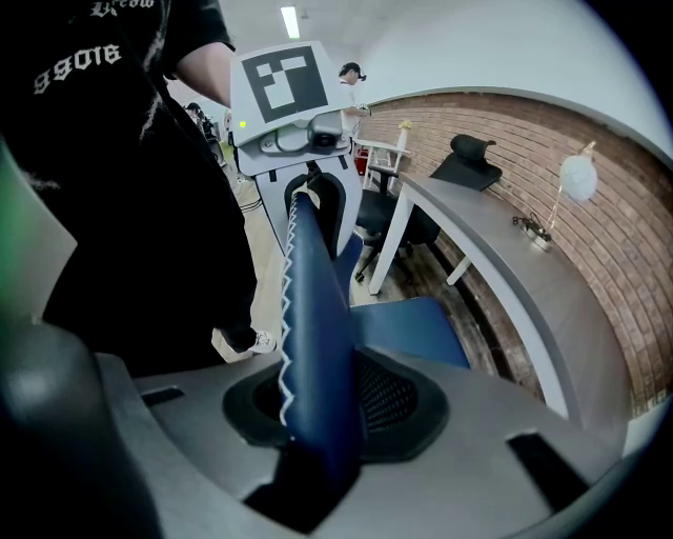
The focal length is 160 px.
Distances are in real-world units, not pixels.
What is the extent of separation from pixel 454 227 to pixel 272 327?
3.096 ft

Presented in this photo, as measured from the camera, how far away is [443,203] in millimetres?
350

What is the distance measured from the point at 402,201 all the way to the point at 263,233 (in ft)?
4.216

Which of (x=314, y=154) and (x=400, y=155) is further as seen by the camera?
(x=400, y=155)

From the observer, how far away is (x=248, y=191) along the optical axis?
2172 millimetres

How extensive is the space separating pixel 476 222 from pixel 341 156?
37.1 centimetres

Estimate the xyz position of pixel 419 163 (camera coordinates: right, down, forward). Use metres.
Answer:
(0.903, -1.128, 1.432)

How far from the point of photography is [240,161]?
0.109 metres

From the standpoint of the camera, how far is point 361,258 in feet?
4.171

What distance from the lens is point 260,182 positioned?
4.86 inches

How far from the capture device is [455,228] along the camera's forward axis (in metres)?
0.326

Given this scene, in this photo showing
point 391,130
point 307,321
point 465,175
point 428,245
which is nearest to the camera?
point 307,321

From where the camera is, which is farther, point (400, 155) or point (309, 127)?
point (400, 155)

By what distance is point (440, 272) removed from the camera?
4.041ft

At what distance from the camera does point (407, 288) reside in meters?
1.085

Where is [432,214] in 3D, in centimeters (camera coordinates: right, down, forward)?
(28.3, -15.5, 41.1)

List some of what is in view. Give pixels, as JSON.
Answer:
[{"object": "backrest", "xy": [315, 346]}]
